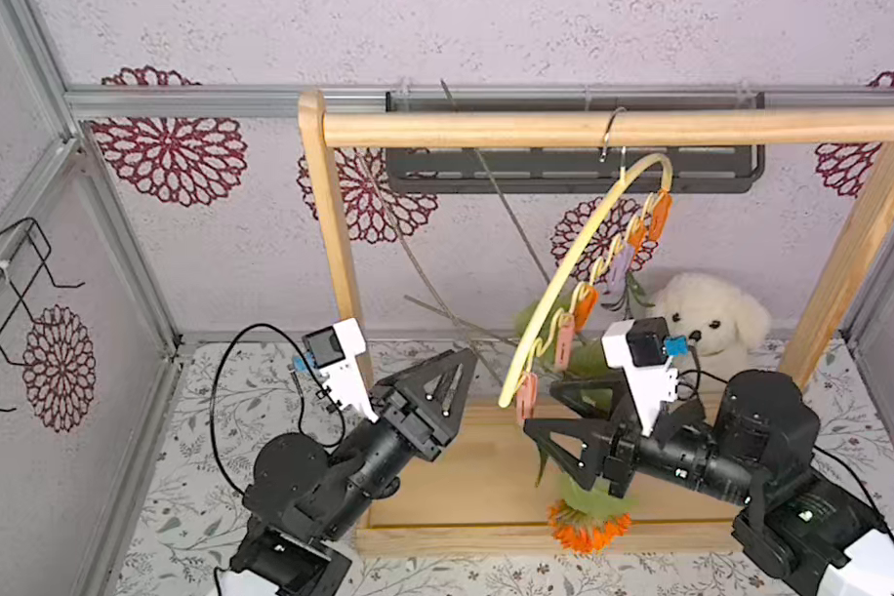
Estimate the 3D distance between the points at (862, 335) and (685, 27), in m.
0.642
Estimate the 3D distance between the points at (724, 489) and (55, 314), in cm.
87.2
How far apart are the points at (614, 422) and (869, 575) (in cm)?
21.2
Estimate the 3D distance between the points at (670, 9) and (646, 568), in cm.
70.3
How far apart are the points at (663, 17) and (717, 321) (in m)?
0.392
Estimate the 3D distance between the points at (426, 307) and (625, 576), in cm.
45.0
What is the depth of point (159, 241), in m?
1.133
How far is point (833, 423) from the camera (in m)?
1.127
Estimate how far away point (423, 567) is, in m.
0.970
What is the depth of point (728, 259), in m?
1.175
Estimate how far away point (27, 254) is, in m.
0.856
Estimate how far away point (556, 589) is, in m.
0.951
